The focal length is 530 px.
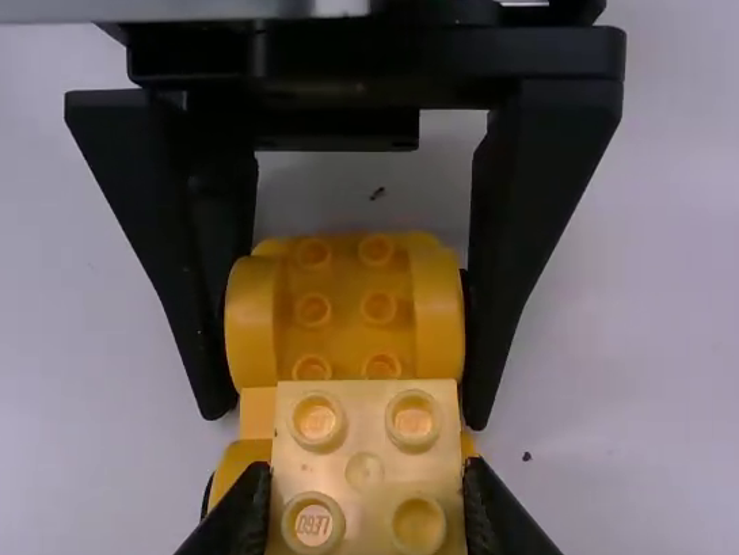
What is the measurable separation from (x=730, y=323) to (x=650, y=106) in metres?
0.09

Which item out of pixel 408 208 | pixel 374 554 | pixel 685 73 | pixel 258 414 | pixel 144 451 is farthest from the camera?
pixel 685 73

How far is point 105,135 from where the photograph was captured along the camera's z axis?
0.337ft

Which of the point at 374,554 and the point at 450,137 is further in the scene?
the point at 450,137

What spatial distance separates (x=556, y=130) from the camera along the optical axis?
0.10 m

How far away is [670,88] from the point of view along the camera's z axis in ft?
0.65

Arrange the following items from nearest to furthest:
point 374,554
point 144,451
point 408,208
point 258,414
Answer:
point 374,554, point 258,414, point 144,451, point 408,208

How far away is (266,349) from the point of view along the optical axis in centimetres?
11.5

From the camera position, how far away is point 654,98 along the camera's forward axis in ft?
0.64

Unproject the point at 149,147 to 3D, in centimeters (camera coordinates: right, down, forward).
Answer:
(-4.2, -2.5, 10.3)

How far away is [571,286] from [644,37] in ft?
0.39

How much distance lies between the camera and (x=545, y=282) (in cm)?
15.9

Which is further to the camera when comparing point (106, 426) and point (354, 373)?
point (106, 426)

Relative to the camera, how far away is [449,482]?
0.276 feet

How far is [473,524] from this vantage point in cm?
7.6

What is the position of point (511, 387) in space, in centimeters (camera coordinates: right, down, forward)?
(3.9, 3.0, 14.4)

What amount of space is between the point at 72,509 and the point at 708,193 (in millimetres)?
210

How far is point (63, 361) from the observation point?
0.507ft

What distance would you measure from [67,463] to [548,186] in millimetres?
139

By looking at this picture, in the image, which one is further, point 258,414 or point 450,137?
point 450,137

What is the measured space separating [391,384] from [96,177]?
0.07 metres

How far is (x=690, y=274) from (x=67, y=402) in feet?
0.61

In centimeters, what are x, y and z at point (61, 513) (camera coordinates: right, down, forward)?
(-8.0, 6.1, 13.3)
